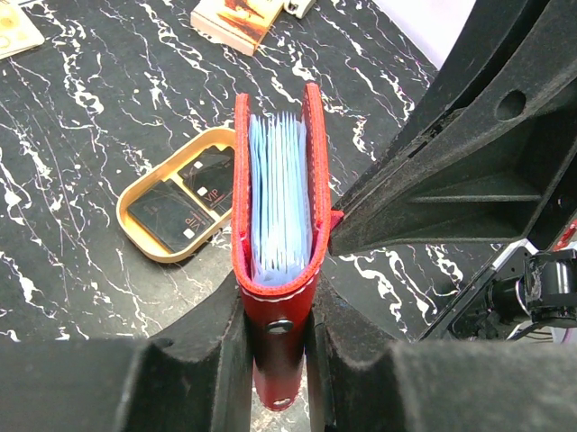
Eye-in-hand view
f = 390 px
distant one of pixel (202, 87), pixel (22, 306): pixel (202, 87)
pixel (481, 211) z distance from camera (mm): 160
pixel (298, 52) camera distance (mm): 640
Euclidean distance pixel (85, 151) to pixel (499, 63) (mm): 492
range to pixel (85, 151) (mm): 493
